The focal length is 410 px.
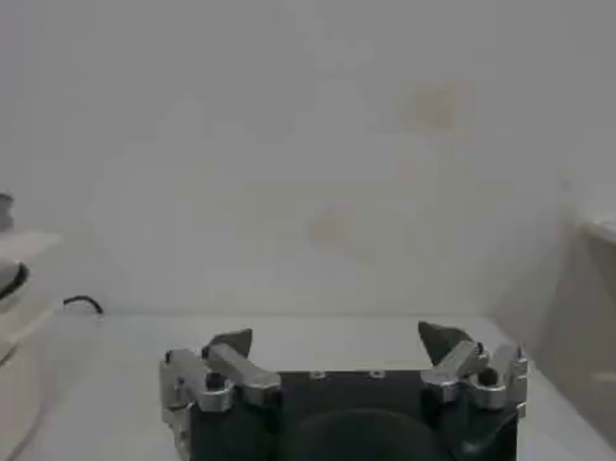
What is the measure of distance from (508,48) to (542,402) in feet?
1.50

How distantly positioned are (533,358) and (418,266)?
0.27 meters

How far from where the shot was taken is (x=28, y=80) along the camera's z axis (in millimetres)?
574

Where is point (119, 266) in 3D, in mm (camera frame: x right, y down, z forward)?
(-292, 56, 639)

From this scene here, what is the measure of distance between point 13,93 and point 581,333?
94.1 cm

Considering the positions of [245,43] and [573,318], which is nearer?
[245,43]

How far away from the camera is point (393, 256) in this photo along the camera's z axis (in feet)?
2.06

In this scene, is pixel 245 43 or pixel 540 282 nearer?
pixel 245 43

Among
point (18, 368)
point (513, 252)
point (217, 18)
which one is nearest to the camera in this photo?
point (18, 368)

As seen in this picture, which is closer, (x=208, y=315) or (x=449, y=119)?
(x=449, y=119)

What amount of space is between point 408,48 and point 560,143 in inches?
10.34

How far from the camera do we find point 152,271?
64.0cm

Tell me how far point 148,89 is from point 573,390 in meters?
0.83

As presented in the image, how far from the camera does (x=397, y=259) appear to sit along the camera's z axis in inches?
24.82

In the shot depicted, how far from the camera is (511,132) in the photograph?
1.913 feet

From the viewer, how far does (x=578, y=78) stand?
565 mm

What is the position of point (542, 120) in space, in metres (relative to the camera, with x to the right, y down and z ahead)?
(0.338, -0.158, 0.579)

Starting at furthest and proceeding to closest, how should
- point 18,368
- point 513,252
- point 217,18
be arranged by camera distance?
point 513,252 → point 217,18 → point 18,368

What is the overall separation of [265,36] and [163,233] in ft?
1.05

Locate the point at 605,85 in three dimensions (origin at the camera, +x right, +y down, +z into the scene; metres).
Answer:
(0.422, -0.205, 0.566)

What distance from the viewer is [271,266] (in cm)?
63.5

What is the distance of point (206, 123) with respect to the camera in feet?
1.92

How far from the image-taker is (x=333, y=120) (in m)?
0.58
